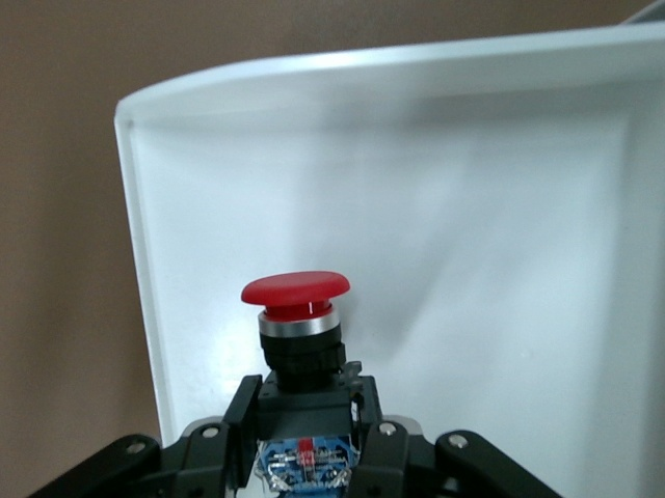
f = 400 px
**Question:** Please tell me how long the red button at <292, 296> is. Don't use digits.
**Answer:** thirty-eight millimetres

